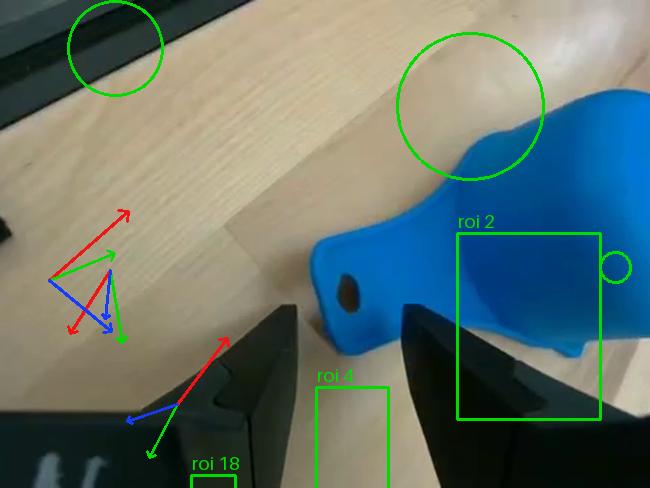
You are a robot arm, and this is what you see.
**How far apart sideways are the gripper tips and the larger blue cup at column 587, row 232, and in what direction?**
5.5 cm right

